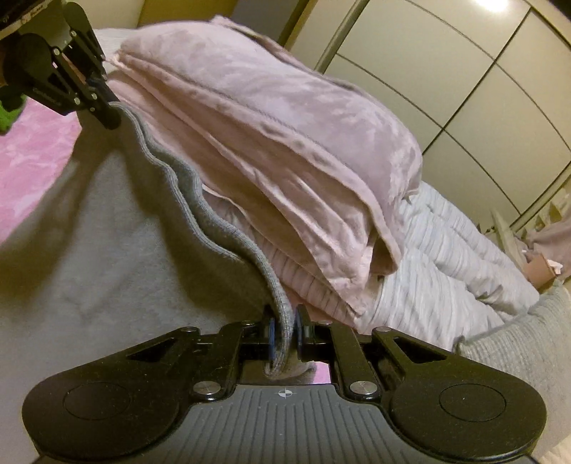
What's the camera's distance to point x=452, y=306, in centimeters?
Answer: 43.4 cm
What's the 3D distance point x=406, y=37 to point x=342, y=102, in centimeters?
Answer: 143.2 cm
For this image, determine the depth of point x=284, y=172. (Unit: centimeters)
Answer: 36.4 cm
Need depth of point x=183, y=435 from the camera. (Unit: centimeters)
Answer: 4.1 cm
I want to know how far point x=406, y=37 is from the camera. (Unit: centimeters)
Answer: 111.2 cm
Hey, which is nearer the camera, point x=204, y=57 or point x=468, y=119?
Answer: point x=204, y=57
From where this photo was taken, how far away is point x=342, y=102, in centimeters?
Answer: 37.2 cm
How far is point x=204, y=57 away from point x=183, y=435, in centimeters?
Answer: 55.6 cm
